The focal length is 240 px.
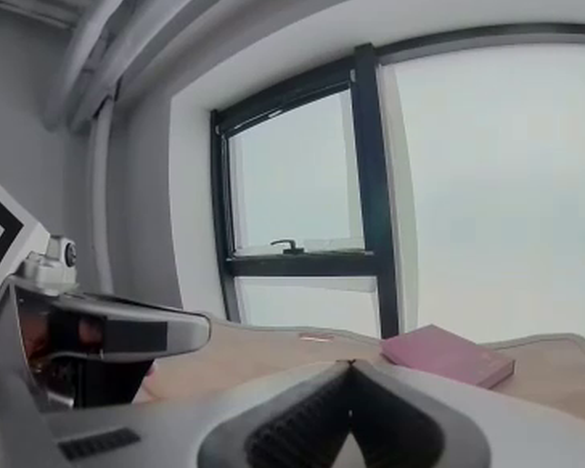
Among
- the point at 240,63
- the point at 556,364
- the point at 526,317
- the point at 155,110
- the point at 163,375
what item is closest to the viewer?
the point at 556,364

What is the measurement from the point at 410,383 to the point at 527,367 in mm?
476

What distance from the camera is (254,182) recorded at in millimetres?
1312

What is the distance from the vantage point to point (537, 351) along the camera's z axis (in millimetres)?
305

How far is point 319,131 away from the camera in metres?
1.067

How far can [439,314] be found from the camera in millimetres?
811

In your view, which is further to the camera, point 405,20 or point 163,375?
point 405,20

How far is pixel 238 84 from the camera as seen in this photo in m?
1.134

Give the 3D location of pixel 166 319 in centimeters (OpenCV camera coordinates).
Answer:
(-8.0, 5.1, 14.5)

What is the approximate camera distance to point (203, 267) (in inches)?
50.52

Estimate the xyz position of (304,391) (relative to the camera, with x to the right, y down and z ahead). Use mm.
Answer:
(2, 55, 77)

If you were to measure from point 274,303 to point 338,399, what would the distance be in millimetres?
1222

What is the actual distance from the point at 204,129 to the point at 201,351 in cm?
116.5

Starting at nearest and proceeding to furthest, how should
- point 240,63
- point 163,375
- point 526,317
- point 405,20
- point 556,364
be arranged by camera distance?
point 556,364, point 163,375, point 526,317, point 405,20, point 240,63

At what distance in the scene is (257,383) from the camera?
0.082 m

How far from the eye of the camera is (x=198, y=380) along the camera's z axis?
0.502 m

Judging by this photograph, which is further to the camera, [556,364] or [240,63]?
[240,63]

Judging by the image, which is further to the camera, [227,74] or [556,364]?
[227,74]

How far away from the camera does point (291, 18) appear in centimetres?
73.9

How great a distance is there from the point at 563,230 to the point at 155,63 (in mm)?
2072

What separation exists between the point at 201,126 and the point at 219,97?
0.190 m

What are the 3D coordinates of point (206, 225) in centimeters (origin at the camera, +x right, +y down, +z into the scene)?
(-46.6, -4.4, 132.8)

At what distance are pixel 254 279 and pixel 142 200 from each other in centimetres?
80.3
